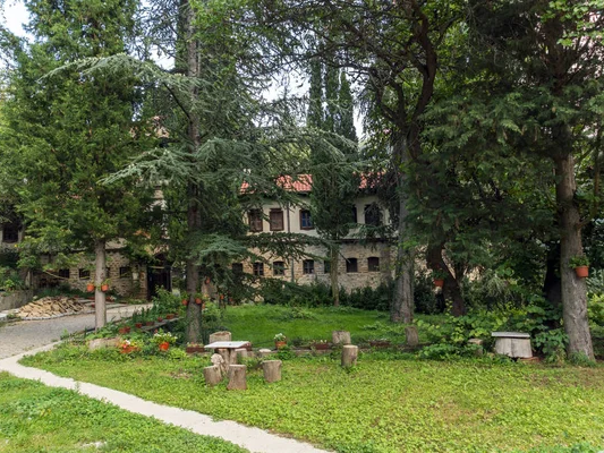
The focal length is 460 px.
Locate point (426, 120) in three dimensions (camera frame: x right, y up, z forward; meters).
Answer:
(2.52, 2.14, 9.26)

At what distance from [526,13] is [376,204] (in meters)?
12.7

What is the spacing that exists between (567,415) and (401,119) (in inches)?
269

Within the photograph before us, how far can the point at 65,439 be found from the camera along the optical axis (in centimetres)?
504

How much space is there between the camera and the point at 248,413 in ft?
18.9

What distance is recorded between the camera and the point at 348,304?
73.4 feet

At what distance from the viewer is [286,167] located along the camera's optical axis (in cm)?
1124

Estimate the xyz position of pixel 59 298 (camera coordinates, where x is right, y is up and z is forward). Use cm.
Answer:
(-1117, -332, 2071)

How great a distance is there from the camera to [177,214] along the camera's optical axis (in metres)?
12.3

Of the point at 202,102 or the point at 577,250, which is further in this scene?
the point at 202,102

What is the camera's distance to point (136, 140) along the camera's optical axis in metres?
11.7

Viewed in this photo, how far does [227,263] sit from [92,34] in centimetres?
721

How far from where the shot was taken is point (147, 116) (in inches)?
472

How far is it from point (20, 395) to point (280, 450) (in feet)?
15.2

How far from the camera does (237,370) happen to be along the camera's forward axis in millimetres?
7037

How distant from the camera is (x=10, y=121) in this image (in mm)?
12589

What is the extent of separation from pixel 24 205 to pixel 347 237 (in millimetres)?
15658

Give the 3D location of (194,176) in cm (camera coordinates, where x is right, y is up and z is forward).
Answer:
(-244, 114, 1024)

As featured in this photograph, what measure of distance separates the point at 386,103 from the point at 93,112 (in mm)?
7845

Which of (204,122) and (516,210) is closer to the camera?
(516,210)

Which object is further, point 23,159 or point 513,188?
point 23,159

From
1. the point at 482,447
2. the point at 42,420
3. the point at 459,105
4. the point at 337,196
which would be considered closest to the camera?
the point at 482,447

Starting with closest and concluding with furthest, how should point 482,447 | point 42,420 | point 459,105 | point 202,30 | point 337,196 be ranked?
1. point 482,447
2. point 42,420
3. point 459,105
4. point 202,30
5. point 337,196
